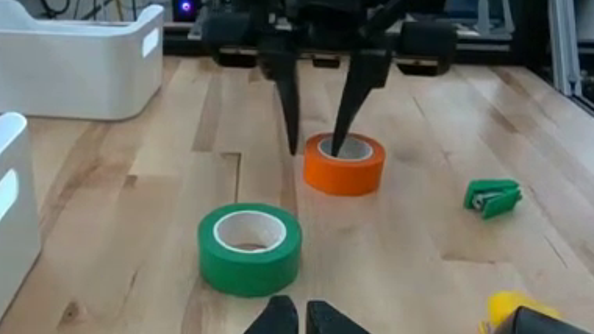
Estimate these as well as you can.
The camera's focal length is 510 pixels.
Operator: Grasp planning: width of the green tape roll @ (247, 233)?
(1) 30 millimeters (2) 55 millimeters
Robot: 2
